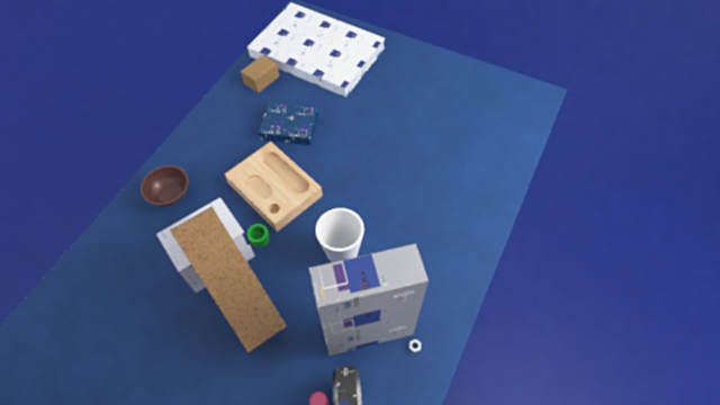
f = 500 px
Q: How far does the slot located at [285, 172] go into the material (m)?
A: 0.013m
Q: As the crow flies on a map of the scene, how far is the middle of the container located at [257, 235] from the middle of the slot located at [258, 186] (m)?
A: 0.088m
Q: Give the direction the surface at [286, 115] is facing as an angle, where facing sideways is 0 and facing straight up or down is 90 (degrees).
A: 90°
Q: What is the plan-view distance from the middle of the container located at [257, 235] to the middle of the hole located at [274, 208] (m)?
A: 0.050m
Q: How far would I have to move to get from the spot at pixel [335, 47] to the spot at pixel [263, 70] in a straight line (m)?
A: 0.161m
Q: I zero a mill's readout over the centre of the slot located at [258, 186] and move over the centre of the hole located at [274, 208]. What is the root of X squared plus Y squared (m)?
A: 0.053m
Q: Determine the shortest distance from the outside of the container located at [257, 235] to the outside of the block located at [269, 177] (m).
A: 0.013m
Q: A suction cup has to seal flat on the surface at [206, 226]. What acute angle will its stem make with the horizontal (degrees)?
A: 54°
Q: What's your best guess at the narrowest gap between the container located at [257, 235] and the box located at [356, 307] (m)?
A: 0.168m
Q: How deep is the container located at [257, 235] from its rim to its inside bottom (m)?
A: 0.021m
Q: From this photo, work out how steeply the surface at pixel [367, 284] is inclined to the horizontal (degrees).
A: 0°
